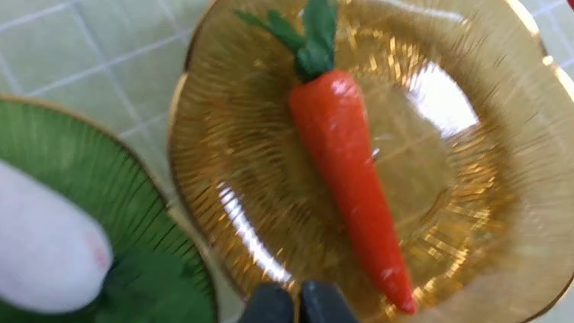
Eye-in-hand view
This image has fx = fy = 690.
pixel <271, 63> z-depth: 396 millimetres.
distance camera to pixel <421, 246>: 410 millimetres.
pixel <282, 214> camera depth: 383 millimetres.
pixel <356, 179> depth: 382 millimetres.
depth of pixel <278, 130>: 397 millimetres.
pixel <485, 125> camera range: 438 millimetres.
